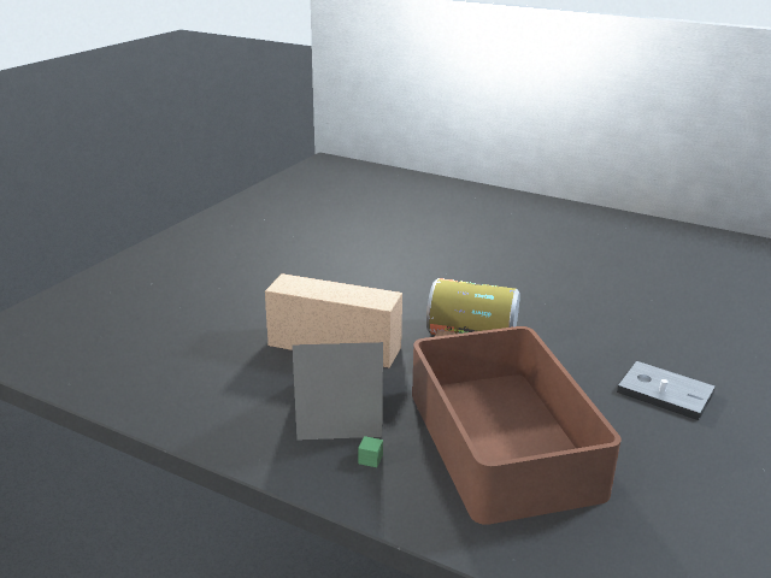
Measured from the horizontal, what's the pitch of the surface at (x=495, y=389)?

Around 0 degrees

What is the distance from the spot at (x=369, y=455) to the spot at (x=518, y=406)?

Around 195 mm

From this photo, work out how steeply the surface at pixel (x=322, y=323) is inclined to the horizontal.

Around 90 degrees

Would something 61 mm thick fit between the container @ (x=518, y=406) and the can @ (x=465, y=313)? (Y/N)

N

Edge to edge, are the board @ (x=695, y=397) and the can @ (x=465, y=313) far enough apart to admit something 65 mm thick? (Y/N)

Y

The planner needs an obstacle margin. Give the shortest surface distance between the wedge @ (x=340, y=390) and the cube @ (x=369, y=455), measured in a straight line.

Around 24 mm

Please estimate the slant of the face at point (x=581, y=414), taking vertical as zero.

Around 0 degrees

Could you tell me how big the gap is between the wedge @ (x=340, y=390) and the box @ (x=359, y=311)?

Around 25 mm

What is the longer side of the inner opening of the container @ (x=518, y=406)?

Around 216 mm

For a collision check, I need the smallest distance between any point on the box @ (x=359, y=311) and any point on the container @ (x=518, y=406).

Around 56 mm

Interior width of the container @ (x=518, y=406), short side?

Around 135 mm

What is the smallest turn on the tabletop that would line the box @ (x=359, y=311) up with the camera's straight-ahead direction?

Around 73 degrees

